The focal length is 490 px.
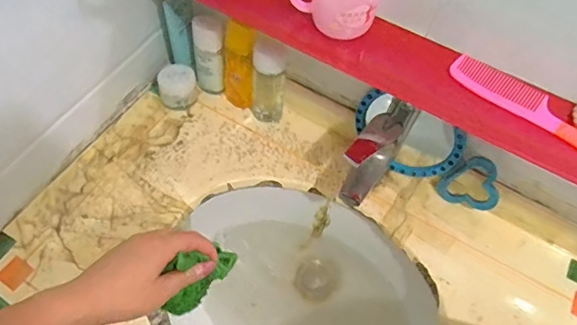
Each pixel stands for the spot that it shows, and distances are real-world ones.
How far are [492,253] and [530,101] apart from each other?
0.25 meters

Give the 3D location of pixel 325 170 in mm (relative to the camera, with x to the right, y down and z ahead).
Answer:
(57, 12, 762)

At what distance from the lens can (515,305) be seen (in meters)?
0.67

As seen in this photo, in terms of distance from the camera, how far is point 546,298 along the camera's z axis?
67.7 centimetres

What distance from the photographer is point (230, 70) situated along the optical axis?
0.79 metres

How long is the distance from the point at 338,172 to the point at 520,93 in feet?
0.94

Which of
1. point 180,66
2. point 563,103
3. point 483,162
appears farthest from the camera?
point 180,66

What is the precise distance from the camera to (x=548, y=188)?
2.210 ft

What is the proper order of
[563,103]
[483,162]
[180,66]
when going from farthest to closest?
[180,66], [483,162], [563,103]

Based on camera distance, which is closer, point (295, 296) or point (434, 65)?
point (434, 65)

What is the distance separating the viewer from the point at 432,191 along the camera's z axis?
29.76 inches

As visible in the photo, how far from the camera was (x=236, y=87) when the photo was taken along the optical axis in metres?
0.81

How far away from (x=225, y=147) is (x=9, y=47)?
1.099 ft

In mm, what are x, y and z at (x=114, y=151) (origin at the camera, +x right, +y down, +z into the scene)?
(-276, -18, 761)

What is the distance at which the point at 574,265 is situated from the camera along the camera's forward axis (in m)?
0.71

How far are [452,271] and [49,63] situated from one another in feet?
2.01

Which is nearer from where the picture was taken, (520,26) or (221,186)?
(520,26)

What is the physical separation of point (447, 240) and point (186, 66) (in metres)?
0.49

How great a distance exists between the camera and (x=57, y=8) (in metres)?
0.60

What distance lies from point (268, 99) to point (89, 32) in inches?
11.12

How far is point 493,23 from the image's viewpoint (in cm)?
57.9

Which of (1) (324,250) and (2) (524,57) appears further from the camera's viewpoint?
(1) (324,250)

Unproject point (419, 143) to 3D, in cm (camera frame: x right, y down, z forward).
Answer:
(28.6, -4.2, 107.7)
